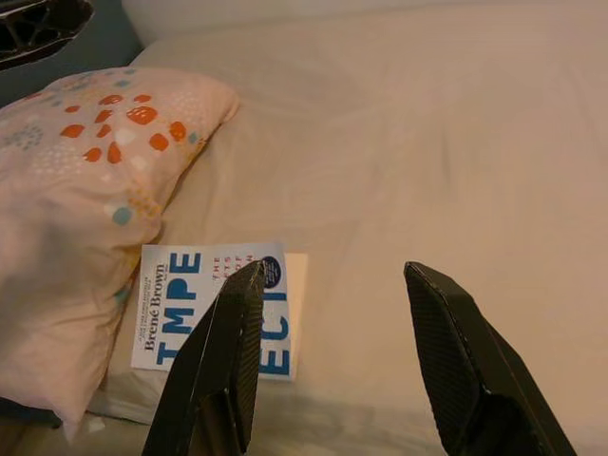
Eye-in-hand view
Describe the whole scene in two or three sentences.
A pale, flat surface that looks like a bed with a light sheet fills most of the view, with a patterned pillow on the left. A book with blue lettering lies beside the pillow. Two dark gripper fingers reach in from the bottom edge.
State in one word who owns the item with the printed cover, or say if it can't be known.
Unknown
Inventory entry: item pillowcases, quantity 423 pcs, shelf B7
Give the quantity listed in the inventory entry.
423 pcs
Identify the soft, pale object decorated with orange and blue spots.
It is a pillow.
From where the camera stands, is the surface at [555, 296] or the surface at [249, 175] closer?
The surface at [555, 296]
